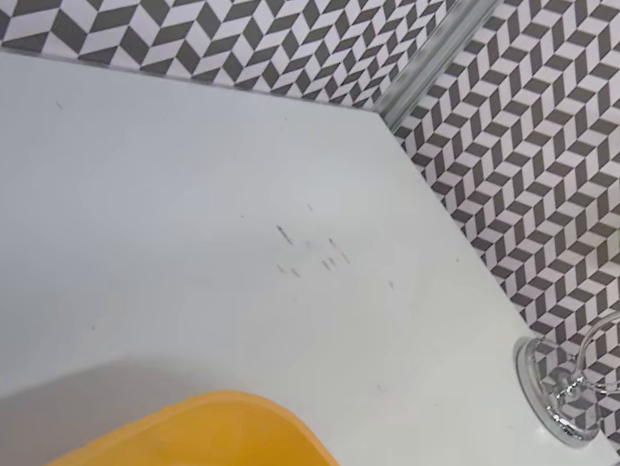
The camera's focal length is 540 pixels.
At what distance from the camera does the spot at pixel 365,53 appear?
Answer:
That's 77.3 cm.
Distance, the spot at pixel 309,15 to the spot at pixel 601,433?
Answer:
Looks like 60.8 cm.
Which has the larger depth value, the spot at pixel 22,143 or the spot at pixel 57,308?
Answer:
The spot at pixel 22,143, by depth.
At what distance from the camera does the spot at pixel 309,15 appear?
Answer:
Somewhere near 65.8 cm.
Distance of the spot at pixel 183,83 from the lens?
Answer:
Roughly 64.0 cm.
